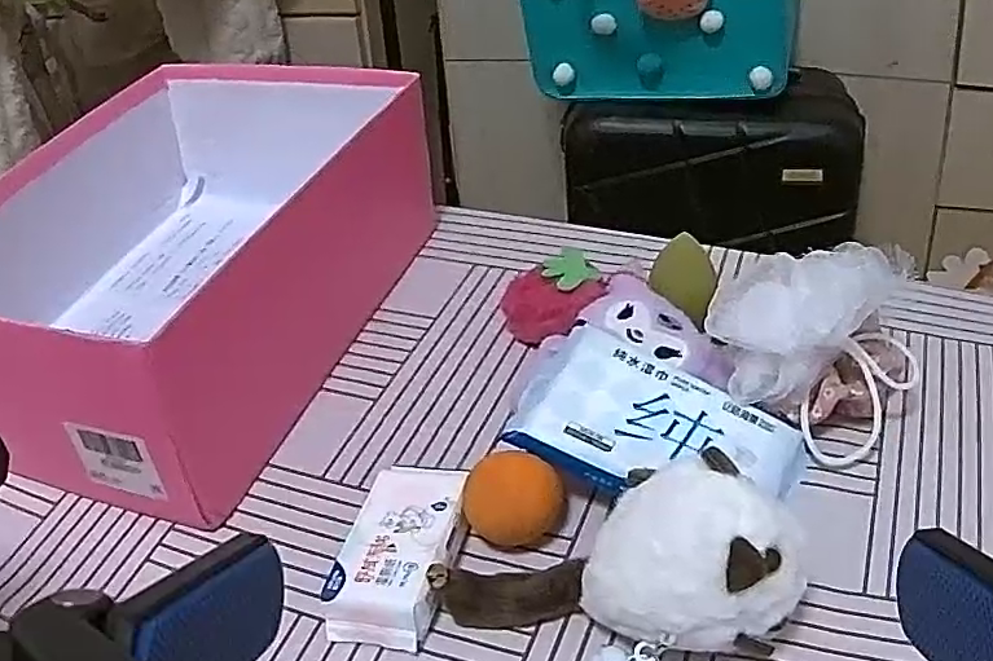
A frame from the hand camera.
1. is the orange ball over 30 millimeters wide
Write 1 for yes and 0 for no.
1
2. Please identify which of the white plush located at <662, 551> and the wipes pack located at <603, 411> is nearest the camera.
white plush
3. How much is the width of the white plush located at <662, 551>, in mm? No need to be exact.
75
4. How much distance lies between the white plush located at <662, 551> and the orange ball located at <510, 493>, point to point, in mm? No need to be exact.
87
